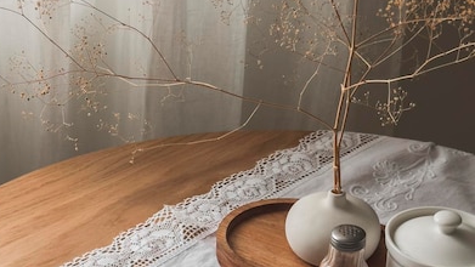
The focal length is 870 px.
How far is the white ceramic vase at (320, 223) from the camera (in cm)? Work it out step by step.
Edges: (284, 228), (380, 228)
Real span ≈ 14.1 cm
Span in pixels = 380 − 284 = 96 px
Depth = focal length × real span / span in pixels = 870 × 14.1 / 96 = 127.8 cm
